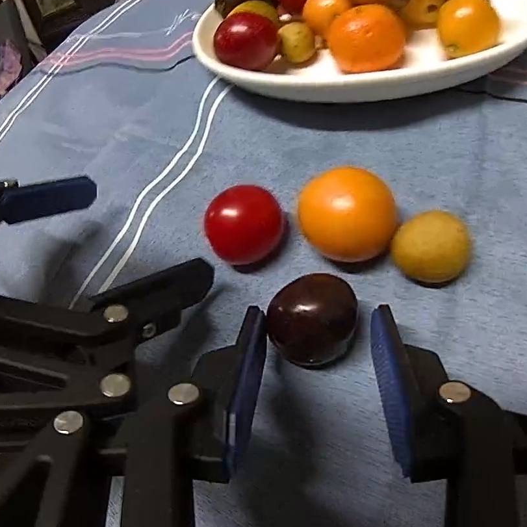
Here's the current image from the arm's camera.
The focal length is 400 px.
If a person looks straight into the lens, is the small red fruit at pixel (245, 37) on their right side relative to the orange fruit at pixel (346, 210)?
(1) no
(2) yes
2
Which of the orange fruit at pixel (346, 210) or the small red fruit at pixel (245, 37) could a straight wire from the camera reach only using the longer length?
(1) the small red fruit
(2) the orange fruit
1
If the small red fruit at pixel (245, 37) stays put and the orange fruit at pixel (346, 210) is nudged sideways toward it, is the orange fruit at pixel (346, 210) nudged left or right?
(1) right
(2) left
2
